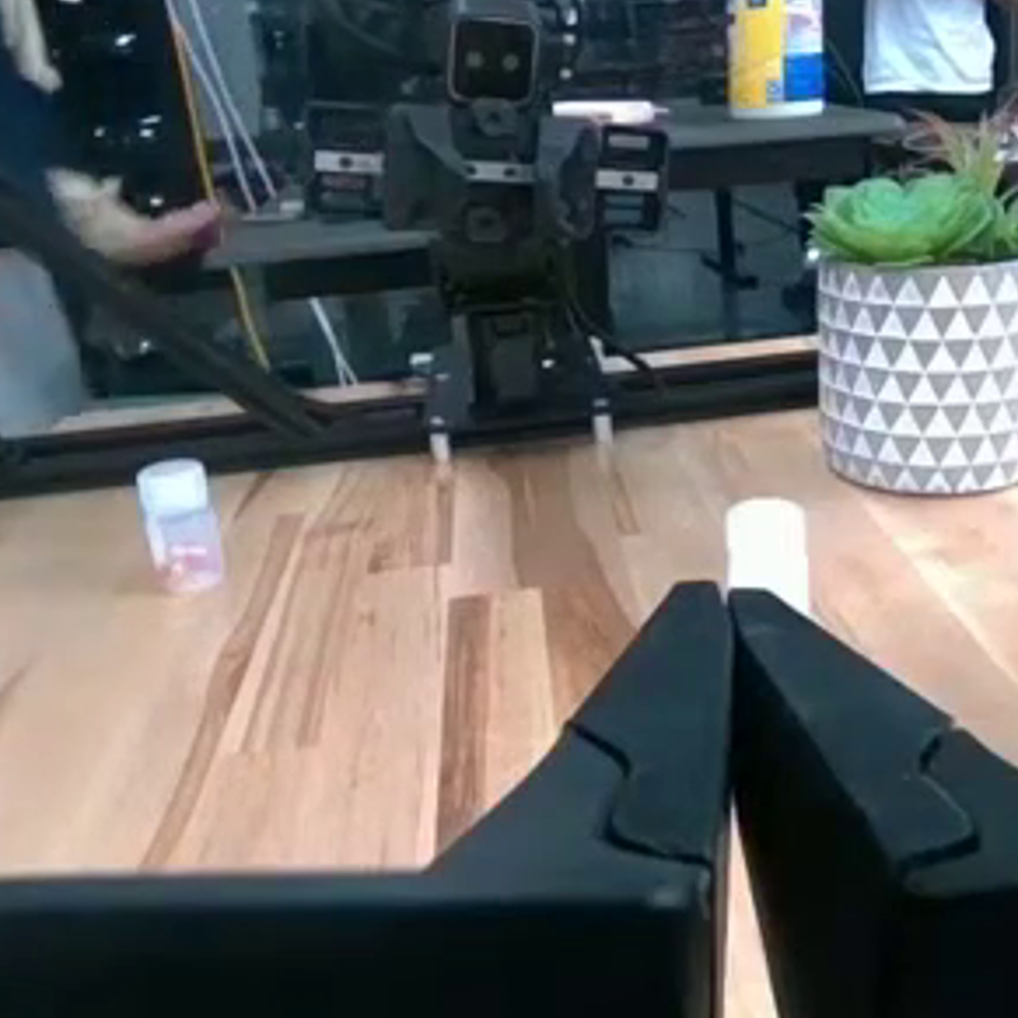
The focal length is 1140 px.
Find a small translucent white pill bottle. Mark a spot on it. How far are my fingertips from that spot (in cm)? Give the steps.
Where the fingertips would meet: at (735, 628), depth ≈ 10.9 cm
Small translucent white pill bottle: at (173, 481), depth ≈ 57.3 cm
Forward = object depth − fingertip depth = 57.3 − 10.9 = 46.4 cm
Right of the fingertips ≈ -23.9 cm
Down from the fingertips ≈ 0.5 cm
Straight-line distance = √(forward² + right² + down²) = √(46.4² + (-23.9)² + 0.5²) = 52.2 cm
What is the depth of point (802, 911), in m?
0.077
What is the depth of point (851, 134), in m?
1.327
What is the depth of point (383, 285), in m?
1.315
